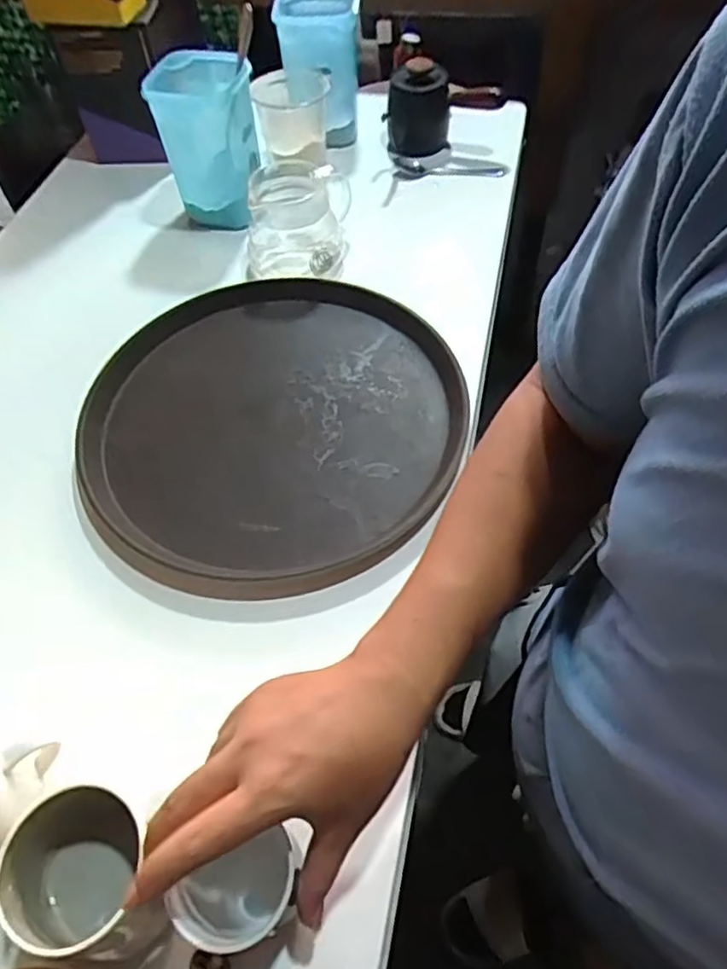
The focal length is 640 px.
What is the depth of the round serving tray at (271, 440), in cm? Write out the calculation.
Edge pixels: (75, 440), (467, 440)
Real span ≈ 35.8 cm
Span in pixels = 467 - 75 = 392 px
Distance from the camera = focal length * real span / span in pixels = 640 * 35.8 / 392 = 58.4 cm
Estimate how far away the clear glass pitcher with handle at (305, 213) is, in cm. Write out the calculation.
Edge pixels: (298, 161), (298, 277)
Real span ≈ 12.4 cm
Span in pixels = 277 - 161 = 116 px
Distance from the camera = focal length * real span / span in pixels = 640 * 12.4 / 116 = 68.4 cm
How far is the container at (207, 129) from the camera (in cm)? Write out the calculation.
Edge pixels: (192, 50), (211, 228)
Real span ≈ 20.2 cm
Span in pixels = sqrt((211 - 192)^2 + (228 - 50)^2) = 179 px
Distance from the camera = focal length * real span / span in pixels = 640 * 20.2 / 179 = 72.2 cm
